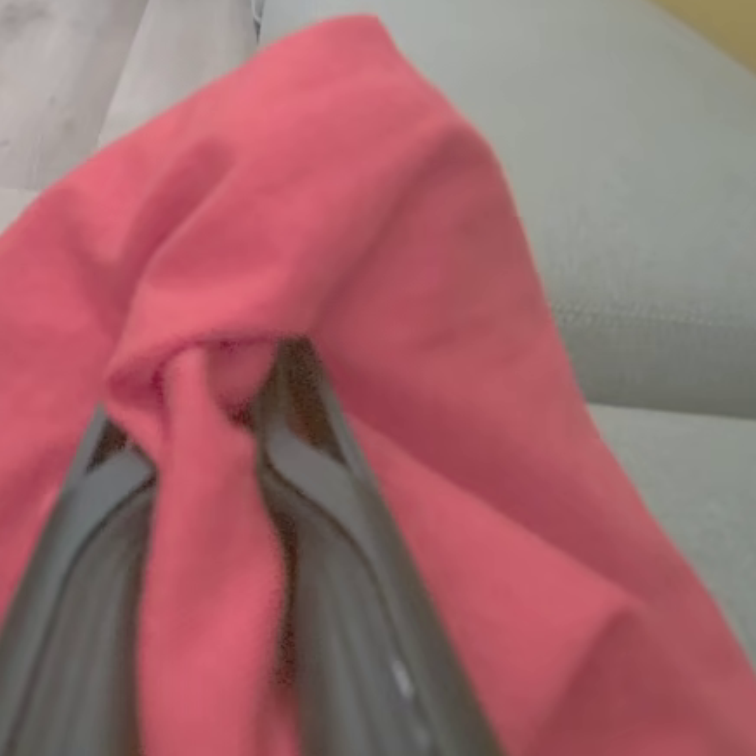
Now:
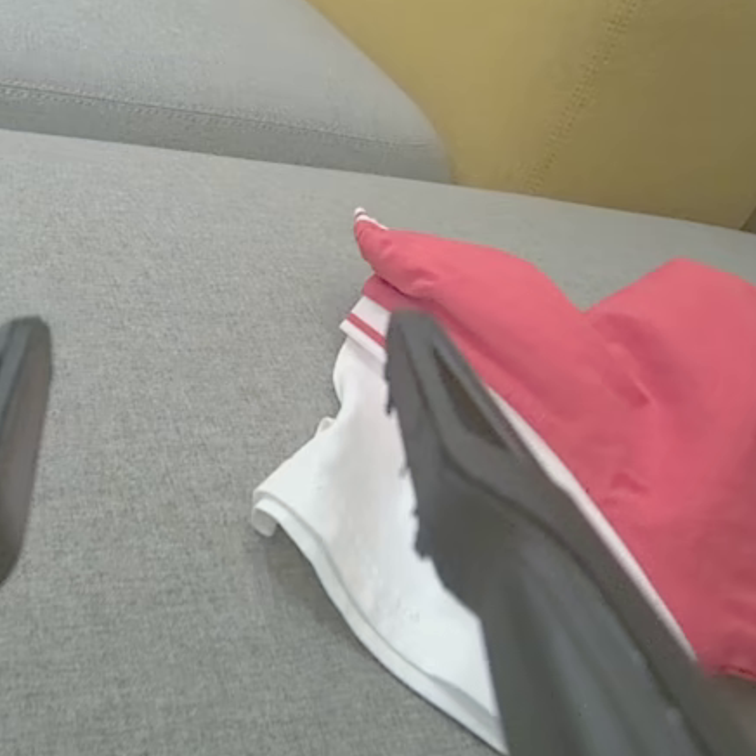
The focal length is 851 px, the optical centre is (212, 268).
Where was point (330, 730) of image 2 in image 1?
out of view
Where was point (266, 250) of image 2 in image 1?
out of view
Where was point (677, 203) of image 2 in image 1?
out of view
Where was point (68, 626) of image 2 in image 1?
out of view
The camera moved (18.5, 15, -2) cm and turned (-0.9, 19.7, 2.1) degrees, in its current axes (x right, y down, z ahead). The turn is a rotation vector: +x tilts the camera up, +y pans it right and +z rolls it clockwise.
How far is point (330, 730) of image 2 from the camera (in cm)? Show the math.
Same point in image 1: out of view, so can't triangulate
Depth by eye ≈ 21.1 cm
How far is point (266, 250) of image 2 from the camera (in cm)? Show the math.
Same point in image 1: out of view, so can't triangulate
Depth by eye ≈ 39.6 cm
